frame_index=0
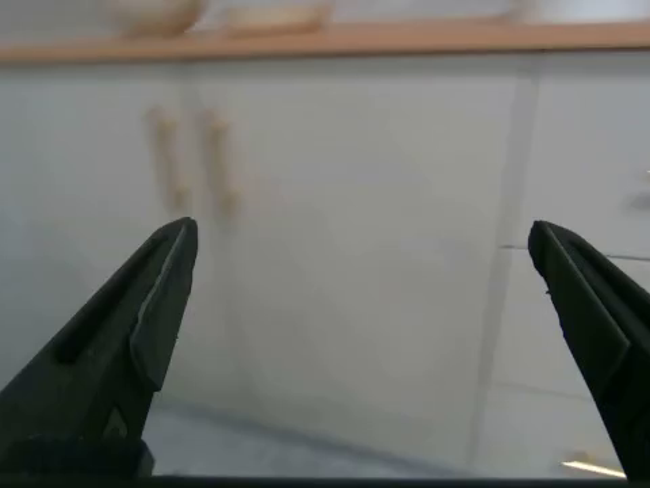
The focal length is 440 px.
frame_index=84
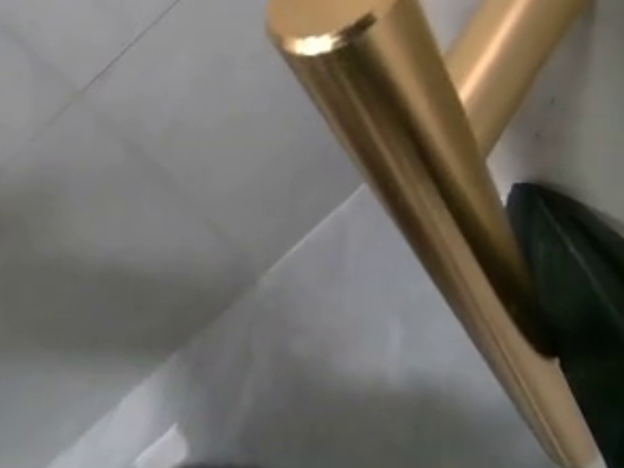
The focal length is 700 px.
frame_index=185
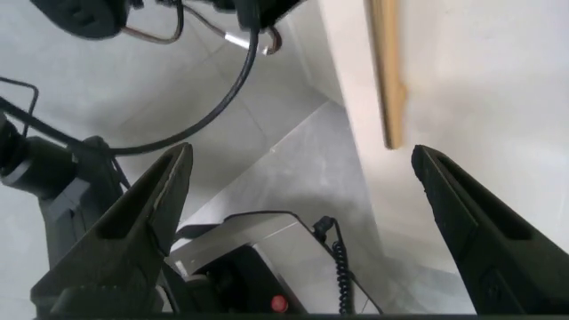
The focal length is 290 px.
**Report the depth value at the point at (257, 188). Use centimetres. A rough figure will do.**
92

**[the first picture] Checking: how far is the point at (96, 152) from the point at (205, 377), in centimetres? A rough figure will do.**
48

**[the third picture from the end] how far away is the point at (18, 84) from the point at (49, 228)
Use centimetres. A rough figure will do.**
25

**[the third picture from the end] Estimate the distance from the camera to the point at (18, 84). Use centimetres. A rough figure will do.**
61

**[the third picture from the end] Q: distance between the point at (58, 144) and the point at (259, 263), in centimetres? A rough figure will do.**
34

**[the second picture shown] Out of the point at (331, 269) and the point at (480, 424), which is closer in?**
point at (480, 424)

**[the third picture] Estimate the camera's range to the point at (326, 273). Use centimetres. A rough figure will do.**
66

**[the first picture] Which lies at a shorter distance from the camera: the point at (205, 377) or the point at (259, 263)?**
point at (259, 263)

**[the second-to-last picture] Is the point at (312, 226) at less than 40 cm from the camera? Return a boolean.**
false

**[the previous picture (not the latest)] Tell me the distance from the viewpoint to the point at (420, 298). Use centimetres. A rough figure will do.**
82

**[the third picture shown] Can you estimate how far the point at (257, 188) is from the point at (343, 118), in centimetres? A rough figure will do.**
35

